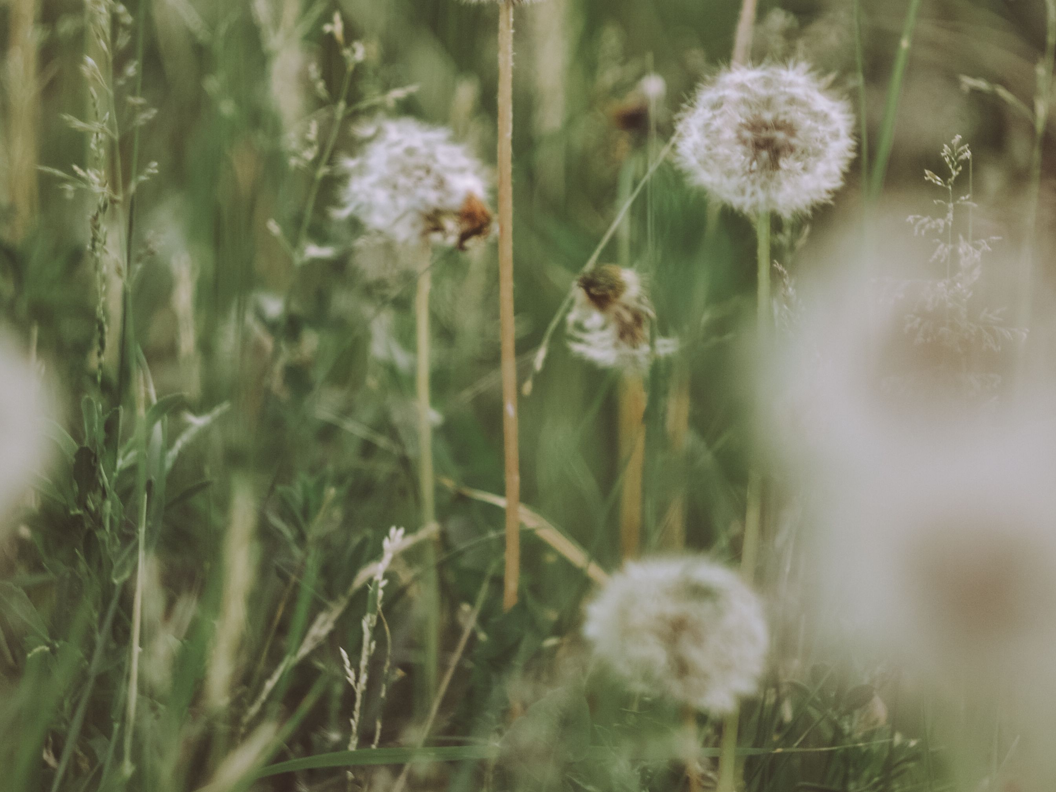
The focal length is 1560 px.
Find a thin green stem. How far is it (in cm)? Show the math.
Location: (425, 466)
Edges: (425, 245), (433, 701)
Apparent span = sqrt((433 - 425)**2 + (701 - 245)**2) = 456 px
Physical span ~ 12.2 cm
Distance from the camera = focal length * physical span / apparent span = 1560 * 12.2 / 456 = 41.7 cm
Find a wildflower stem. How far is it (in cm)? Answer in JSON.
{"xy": [505, 294], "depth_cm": 38.2}
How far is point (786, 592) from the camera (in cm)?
42.1
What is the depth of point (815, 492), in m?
0.411
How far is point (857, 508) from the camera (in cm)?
39.7
